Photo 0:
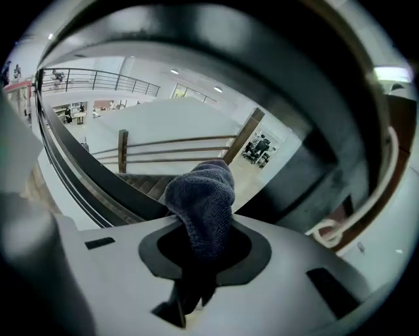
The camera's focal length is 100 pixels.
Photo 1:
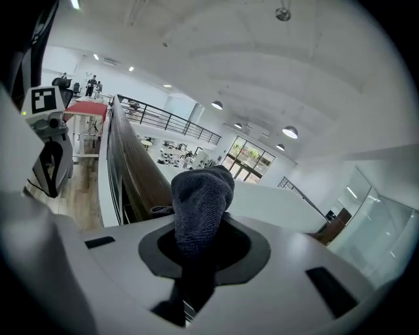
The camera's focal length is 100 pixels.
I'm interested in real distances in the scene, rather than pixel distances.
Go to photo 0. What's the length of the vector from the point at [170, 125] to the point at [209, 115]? 2.1 feet
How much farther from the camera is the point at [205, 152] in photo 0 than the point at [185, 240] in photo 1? 5.0 feet
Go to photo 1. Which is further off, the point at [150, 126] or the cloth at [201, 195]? The point at [150, 126]
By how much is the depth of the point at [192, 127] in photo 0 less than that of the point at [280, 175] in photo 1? 12.9 feet
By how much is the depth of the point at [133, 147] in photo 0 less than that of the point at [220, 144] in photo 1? 19.1 feet
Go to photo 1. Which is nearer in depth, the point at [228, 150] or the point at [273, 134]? The point at [273, 134]
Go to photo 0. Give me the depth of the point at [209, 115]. 4.5 feet
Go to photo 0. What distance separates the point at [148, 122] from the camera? 4.9 feet
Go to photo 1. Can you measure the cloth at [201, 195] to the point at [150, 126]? 14.6 feet
